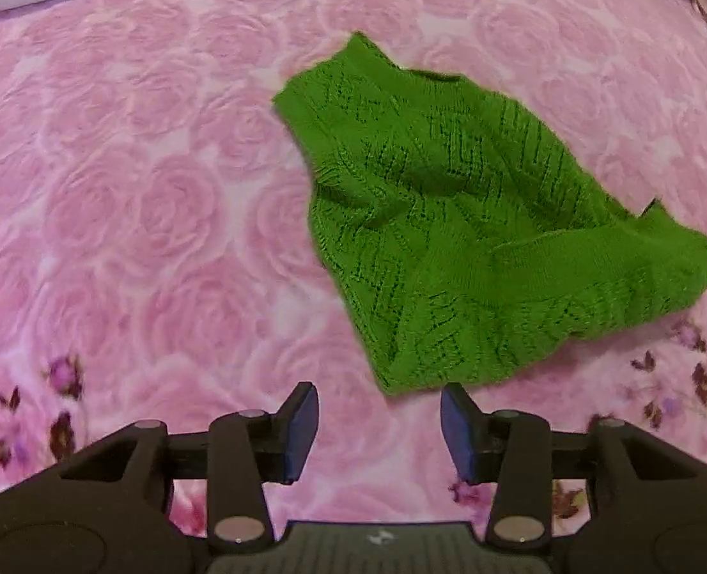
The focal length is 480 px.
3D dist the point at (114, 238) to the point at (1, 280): 14.4cm
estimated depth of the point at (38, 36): 54.1cm
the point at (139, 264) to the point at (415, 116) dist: 29.4cm
